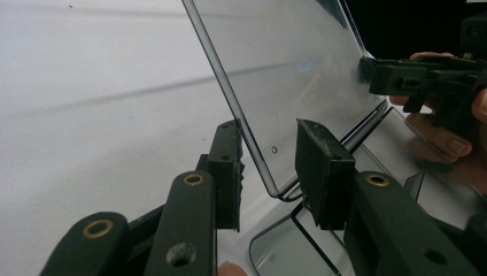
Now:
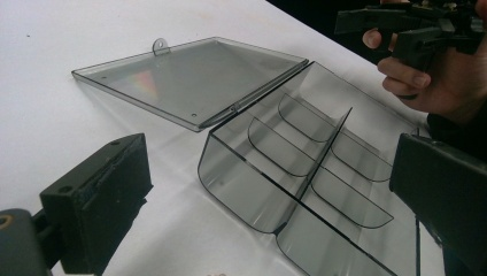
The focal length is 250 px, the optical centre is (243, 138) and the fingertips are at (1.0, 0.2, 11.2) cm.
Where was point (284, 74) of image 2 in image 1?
[364, 121]
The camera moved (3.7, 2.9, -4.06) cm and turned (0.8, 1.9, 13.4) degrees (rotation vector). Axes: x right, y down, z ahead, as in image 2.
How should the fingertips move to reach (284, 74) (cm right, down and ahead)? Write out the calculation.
Same point in image 1: (364, 121)
Lens distortion: small
Without the rotation = (364, 121) rotated by (-0.8, -1.9, -13.4) degrees = (347, 99)
Disparity in x = 347 − 284 = 63 px
Pixels from centre = 347 − 243 = 104 px
Depth = (focal length × move right − pixels from centre × move ahead) / disparity = (250 × 3.7 − 104 × (-4.06)) / 63 = (925 − (-422.24)) / 63 = 1347.24 / 63 = 21.4 cm
Right of the camera = (x − centre x) × depth / focal length = (284 − 243) × 21.4 / 250 = 3.5 cm
Down from the camera = (y − centre y) × depth / focal length = (74 − 138) × 21.4 / 250 = -5.5 cm
From the fingertips = (right, down, depth) − fingertips = (3.5, -5.5, 21.4) − (1.0, 0.2, 11.2) = (2.5, -5.7, 10.2) cm
Between the fingers? no
